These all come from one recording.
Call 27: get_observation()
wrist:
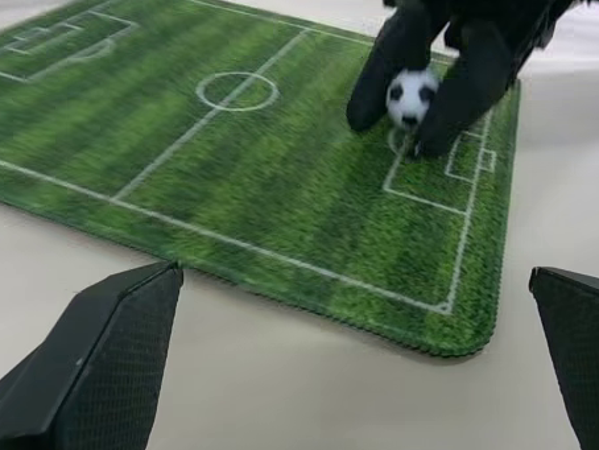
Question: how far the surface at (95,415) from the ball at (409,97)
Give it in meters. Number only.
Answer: 0.165

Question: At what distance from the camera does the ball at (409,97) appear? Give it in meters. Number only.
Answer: 0.197

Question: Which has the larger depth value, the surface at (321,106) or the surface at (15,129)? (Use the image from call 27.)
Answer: surface at (321,106)

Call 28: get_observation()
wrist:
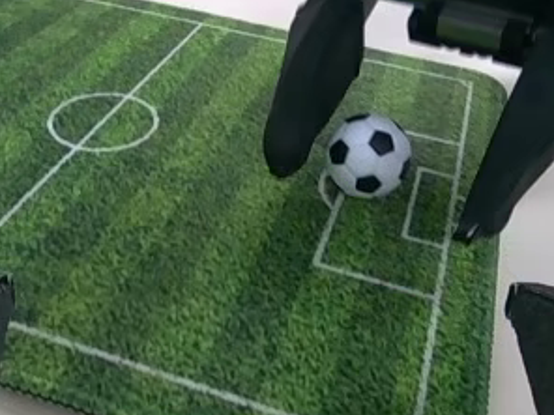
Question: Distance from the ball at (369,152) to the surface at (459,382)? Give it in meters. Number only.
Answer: 0.070

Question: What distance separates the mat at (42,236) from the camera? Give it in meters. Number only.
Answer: 0.179

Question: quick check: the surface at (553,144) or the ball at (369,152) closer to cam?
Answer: surface at (553,144)

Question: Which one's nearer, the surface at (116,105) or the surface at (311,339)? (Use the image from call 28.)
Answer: surface at (311,339)

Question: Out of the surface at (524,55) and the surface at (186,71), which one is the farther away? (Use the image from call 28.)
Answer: surface at (186,71)

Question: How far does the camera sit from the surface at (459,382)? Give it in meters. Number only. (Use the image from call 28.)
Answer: 0.158

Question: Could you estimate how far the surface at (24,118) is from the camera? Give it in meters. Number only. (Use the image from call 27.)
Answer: 0.200

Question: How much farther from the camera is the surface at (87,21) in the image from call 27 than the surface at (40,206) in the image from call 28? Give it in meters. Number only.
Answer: 0.084

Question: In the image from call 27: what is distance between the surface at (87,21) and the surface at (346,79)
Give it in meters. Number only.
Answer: 0.136

